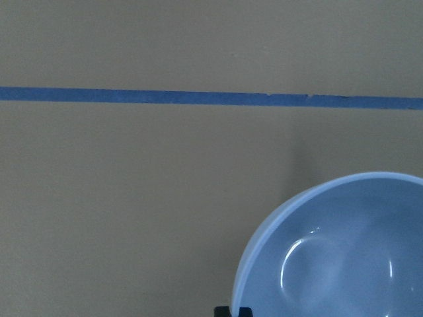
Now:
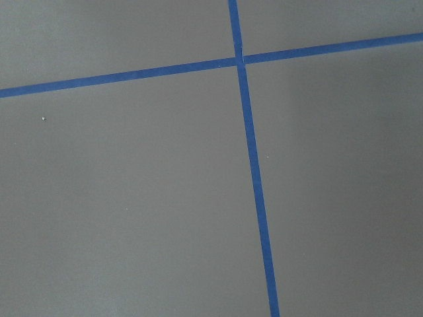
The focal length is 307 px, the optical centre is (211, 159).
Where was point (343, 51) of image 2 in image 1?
[116, 102]
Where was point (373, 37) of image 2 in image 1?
[165, 89]
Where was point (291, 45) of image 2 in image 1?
[37, 81]
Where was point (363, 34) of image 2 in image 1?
[150, 82]
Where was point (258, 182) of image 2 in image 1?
out of view
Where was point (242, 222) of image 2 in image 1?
out of view
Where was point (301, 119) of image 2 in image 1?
[37, 194]
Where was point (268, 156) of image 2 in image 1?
out of view
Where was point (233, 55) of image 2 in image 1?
out of view
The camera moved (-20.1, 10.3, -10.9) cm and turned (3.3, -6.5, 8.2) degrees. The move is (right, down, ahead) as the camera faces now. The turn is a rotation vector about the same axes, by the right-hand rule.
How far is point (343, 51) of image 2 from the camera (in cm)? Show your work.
In image 1: (116, 102)
Lens distortion: small
Without the rotation = (116, 102) rotated by (-3.3, 6.5, -8.2) degrees = (148, 133)
Parallax in x = 148 - 343 = -195 px
Pixels from centre = 148 - 211 = -63 px
Depth = (focal length × move right - pixels from centre × move ahead) / parallax = (307 × (-20.1) - (-63) × (-10.9)) / (-195) = (-6170.7 - 686.7) / (-195) = -6857.4 / (-195) = 35.2 cm
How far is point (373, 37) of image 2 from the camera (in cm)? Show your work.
In image 1: (165, 89)
Lens distortion: small
Without the rotation = (165, 89) rotated by (-3.3, 6.5, -8.2) degrees = (192, 113)
Parallax in x = 192 - 373 = -181 px
Pixels from centre = 192 - 211 = -19 px
Depth = (focal length × move right - pixels from centre × move ahead) / parallax = (307 × (-20.1) - (-19) × (-10.9)) / (-181) = (-6170.7 - 207.1) / (-181) = -6377.8 / (-181) = 35.2 cm
